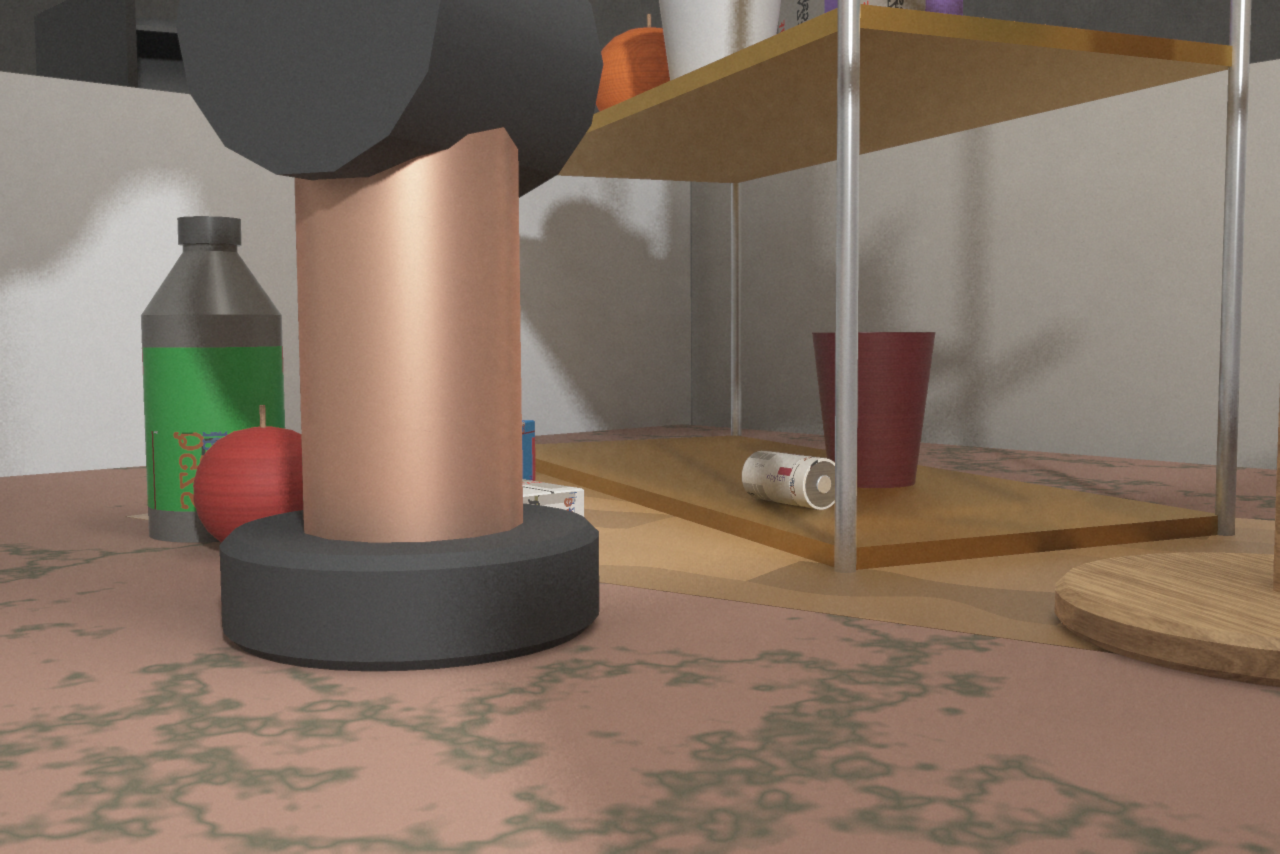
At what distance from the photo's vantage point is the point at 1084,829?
0.832ft

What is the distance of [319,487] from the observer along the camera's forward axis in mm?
403

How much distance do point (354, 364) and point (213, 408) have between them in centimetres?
23.7

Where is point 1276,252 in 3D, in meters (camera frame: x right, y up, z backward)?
(0.453, 0.124, -0.893)

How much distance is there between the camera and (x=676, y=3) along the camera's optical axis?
0.700m

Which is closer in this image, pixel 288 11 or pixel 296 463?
pixel 288 11

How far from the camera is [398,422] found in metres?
0.392

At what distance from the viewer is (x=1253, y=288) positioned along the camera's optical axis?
90.7 centimetres

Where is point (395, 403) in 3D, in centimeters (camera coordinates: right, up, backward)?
(-7.6, 0.7, -39.1)

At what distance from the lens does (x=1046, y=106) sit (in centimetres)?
69.2

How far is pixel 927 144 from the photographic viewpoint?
1107 millimetres

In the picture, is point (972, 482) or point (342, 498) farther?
point (972, 482)

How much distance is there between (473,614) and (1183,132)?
0.775m

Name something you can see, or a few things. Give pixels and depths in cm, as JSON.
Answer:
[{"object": "bottle", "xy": [204, 367], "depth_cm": 59.6}, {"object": "cup", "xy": [881, 402], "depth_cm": 70.5}]

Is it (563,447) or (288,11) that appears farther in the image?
(563,447)

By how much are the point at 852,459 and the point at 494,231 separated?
0.190m

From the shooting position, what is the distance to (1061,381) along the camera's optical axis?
1024mm

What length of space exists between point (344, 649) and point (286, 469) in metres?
0.200
